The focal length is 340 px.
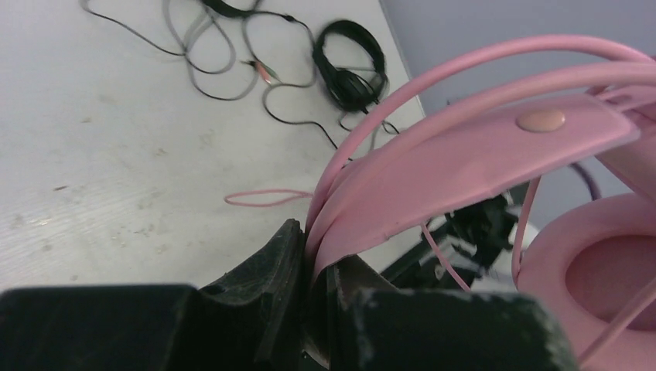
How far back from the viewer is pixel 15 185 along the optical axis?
382mm

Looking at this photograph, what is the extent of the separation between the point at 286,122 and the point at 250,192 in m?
0.146

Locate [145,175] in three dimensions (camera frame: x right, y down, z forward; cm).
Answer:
(-24.9, -2.0, 45.9)

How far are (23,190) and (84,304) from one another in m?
0.481

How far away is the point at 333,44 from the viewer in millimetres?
678

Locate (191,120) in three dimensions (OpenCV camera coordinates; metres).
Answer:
(-0.204, -0.105, 0.504)

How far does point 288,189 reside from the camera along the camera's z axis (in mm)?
578

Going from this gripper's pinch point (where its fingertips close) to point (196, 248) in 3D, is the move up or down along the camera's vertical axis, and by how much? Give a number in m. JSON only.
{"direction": "down", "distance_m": 0.068}

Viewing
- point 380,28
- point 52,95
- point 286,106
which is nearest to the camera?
point 52,95

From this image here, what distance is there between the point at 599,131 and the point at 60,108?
1.736 feet

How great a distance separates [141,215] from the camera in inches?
17.72

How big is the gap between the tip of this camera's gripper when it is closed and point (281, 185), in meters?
0.431

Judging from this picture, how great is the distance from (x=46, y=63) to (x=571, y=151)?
1.798 ft

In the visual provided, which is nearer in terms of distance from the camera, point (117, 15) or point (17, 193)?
point (17, 193)

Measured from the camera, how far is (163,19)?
0.501 m

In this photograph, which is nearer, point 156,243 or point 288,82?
point 156,243

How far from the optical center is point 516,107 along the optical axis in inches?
3.65

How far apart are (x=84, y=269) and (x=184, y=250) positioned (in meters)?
0.117

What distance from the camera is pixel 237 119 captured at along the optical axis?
0.546m

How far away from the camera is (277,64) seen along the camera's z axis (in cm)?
60.2

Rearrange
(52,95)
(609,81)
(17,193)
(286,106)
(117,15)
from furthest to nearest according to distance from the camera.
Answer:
(286,106), (117,15), (52,95), (17,193), (609,81)

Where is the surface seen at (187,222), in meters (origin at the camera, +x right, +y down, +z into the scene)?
(-0.200, 0.048, 0.481)

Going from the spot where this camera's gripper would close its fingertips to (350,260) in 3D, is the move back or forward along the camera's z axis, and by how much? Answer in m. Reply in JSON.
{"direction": "back", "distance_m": 0.053}

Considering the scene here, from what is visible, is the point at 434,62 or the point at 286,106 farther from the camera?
the point at 434,62

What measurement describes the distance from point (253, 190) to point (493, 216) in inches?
13.84

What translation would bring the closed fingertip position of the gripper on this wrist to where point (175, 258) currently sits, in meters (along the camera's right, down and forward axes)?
(-0.206, 0.079, 0.316)

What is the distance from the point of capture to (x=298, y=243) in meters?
0.112
